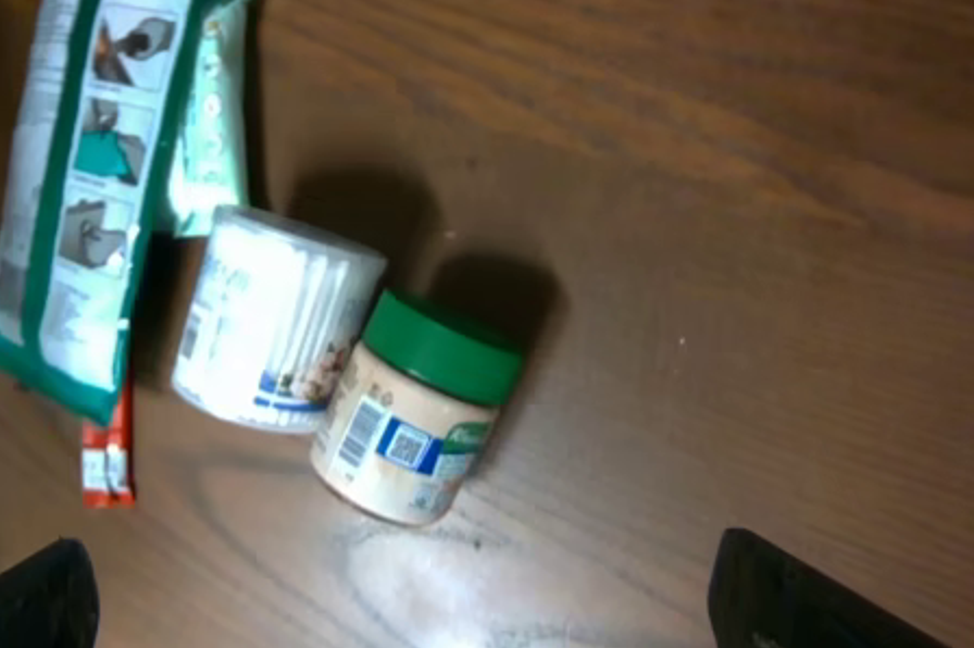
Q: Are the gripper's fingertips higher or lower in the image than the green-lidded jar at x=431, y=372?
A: Lower.
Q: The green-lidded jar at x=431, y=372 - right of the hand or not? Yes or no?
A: Yes.
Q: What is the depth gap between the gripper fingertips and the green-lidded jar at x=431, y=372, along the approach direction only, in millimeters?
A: Approx. 170 millimeters.
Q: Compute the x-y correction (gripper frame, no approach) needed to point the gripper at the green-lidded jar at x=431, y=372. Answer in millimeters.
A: 15 millimeters right / 53 millimeters down.
